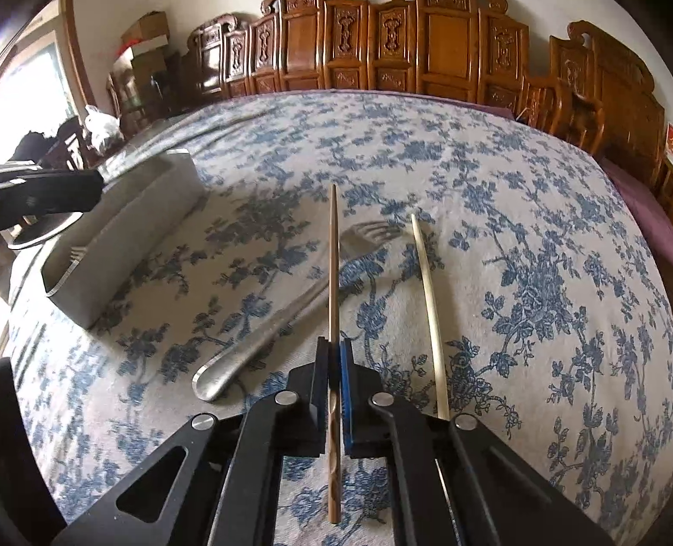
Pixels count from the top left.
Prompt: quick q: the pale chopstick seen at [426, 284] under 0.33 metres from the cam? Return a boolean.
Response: true

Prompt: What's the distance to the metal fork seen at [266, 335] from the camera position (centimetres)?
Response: 14.3 centimetres from the camera.

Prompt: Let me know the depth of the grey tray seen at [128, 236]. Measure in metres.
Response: Around 0.184 metres.

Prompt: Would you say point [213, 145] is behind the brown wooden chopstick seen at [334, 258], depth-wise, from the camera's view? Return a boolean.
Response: true

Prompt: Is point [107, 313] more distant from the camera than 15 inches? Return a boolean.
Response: false

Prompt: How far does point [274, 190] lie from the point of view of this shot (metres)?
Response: It's about 0.249 metres away.

